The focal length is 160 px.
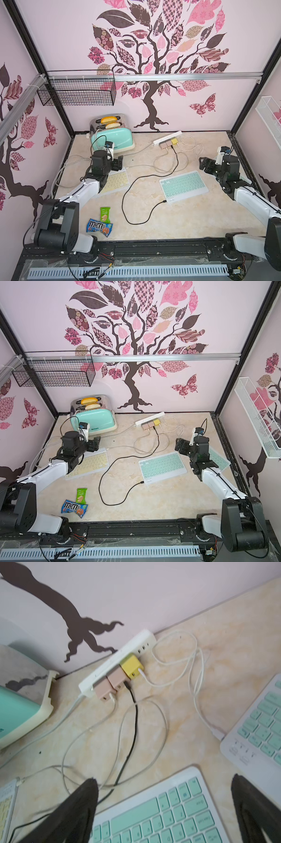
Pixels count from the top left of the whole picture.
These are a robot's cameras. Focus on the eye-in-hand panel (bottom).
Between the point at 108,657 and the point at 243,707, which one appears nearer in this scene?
the point at 243,707

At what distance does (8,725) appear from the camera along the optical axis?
0.481 meters

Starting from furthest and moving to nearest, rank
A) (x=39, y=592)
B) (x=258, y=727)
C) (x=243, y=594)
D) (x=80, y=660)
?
1. (x=80, y=660)
2. (x=39, y=592)
3. (x=243, y=594)
4. (x=258, y=727)

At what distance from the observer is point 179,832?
0.682 feet

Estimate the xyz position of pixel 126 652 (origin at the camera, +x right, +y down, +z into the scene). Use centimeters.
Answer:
(-3.3, -11.6, 40.0)

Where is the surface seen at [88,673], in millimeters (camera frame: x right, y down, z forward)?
(-161, -86, 529)

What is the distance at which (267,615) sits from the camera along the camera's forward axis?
0.286m

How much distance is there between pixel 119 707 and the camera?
0.387m

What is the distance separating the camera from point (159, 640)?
429 millimetres

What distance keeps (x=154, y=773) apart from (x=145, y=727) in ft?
0.278

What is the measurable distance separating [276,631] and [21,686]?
0.610 metres

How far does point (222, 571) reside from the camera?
1.136 feet

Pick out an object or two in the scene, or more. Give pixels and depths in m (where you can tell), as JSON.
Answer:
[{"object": "yellow charger", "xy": [131, 666], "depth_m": 0.389}, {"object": "black cable", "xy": [136, 720]}]

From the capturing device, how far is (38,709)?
47.8cm

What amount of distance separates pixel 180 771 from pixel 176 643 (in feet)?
0.929

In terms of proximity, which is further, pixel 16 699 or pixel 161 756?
pixel 16 699

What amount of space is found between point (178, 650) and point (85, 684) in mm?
248

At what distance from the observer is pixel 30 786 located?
414mm
